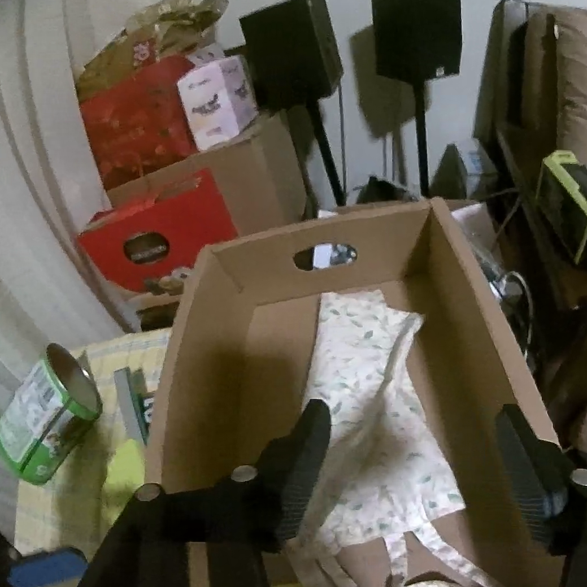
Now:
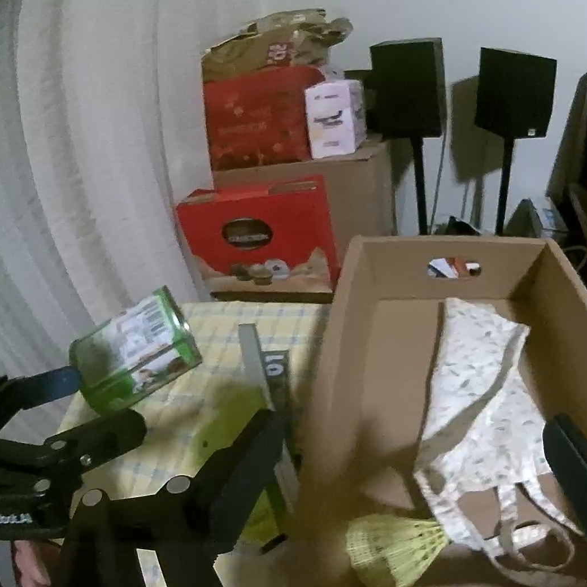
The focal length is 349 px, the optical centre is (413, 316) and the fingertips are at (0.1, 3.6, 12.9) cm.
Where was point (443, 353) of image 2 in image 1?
[313, 369]
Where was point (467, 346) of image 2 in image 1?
[340, 357]
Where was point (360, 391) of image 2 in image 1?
[233, 429]
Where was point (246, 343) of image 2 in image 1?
[122, 390]
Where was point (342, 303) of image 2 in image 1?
[177, 340]
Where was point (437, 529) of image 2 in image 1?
out of view
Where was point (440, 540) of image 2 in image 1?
out of view
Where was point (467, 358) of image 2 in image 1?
[339, 373]
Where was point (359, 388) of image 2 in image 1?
[232, 425]
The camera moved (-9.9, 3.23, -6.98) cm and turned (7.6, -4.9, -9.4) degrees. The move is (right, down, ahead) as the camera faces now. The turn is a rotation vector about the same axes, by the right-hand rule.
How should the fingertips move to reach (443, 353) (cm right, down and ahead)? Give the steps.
Same point in image 1: (313, 369)
Lens distortion: small
Without the rotation = (313, 369) rotated by (-7.6, 4.9, 9.4) degrees = (331, 401)
Shift in x = 331 - 443 = -112 px
Pixels from centre = 331 - 413 = -82 px
Depth = (focal length × move right - pixels from centre × move ahead) / shift = (349 × (-9.9) - (-82) × (-6.98)) / (-112) = (-3455.1 - 572.36) / (-112) = -4027.46 / (-112) = 36.0 cm
Right of the camera = (x - centre x) × depth / focal length = (443 - 413) × 36.0 / 349 = 3.1 cm
Down from the camera = (y - centre y) × depth / focal length = (353 - 316) × 36.0 / 349 = 3.8 cm
Offset = (right, down, depth) - fingertips = (3.1, 3.8, 36.0) - (0.1, 3.6, 12.9) = (3.0, 0.2, 23.1) cm
Between the fingers? no
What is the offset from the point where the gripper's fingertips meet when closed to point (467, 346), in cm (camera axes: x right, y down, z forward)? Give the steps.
Same point in image 1: (340, 357)
Lens distortion: small
Without the rotation = (340, 357) rotated by (-7.6, 4.9, 9.4) degrees = (360, 394)
Shift in x = 360 - 467 = -107 px
Pixels from centre = 360 - 413 = -53 px
Depth = (focal length × move right - pixels from centre × move ahead) / shift = (349 × (-9.9) - (-53) × (-6.98)) / (-107) = (-3455.1 - 369.94) / (-107) = -3825.04 / (-107) = 35.7 cm
Right of the camera = (x - centre x) × depth / focal length = (467 - 413) × 35.7 / 349 = 5.5 cm
Down from the camera = (y - centre y) × depth / focal length = (346 - 316) × 35.7 / 349 = 3.1 cm
Offset = (right, down, depth) - fingertips = (5.5, 3.1, 35.7) - (0.1, 3.6, 12.9) = (5.4, -0.5, 22.8) cm
Between the fingers? no
